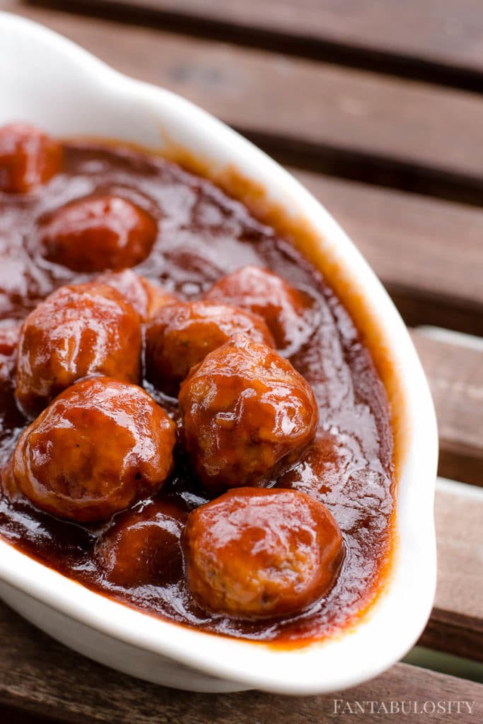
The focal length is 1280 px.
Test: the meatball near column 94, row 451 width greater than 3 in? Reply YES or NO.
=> NO.
